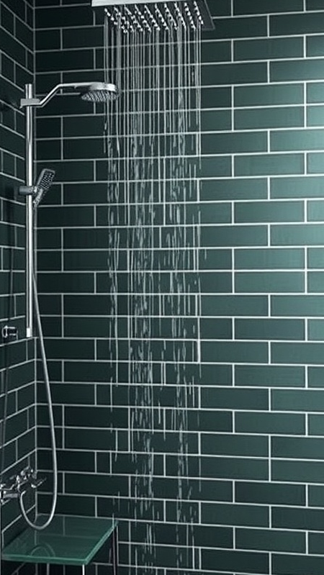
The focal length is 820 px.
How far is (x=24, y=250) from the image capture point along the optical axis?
3.15m

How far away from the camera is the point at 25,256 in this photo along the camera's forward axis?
3.10 m

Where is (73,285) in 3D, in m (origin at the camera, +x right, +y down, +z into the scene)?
(-0.35, -0.01, 3.22)

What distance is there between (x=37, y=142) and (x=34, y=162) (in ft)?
0.31

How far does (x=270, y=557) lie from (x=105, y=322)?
3.57 ft

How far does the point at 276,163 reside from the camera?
3.06 meters

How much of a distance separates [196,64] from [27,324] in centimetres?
116

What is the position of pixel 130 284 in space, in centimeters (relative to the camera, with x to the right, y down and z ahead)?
(-12, -1, 318)

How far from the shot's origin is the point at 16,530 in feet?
9.81

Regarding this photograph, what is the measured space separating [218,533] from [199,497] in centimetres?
15

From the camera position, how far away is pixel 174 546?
312cm

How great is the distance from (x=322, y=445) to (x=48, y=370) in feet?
3.59

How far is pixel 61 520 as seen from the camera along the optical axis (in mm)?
3131

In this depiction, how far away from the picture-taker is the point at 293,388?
3.04 meters

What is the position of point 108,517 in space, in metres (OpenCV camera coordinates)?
(-0.21, 0.90, 3.18)

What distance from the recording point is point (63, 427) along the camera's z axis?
323cm

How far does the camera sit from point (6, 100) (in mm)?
2957

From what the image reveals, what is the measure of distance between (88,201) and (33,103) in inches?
17.8
